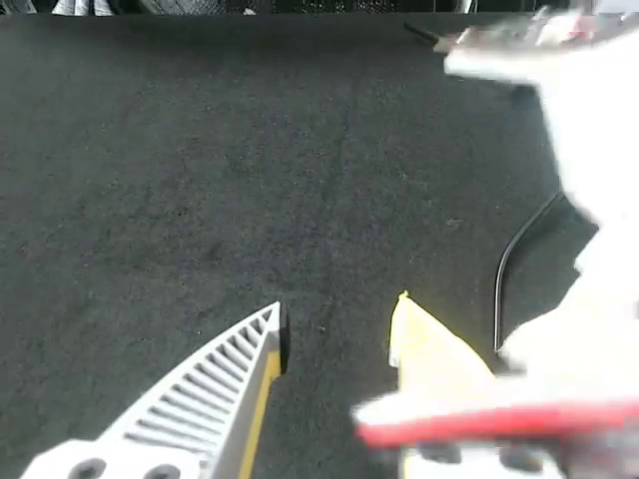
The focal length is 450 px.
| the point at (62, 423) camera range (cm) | 19.1 |
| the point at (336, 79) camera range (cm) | 31.6 |
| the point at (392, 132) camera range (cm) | 27.8 |
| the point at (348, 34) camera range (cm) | 34.8 |
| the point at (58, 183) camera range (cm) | 28.3 |
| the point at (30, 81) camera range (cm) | 36.1 |
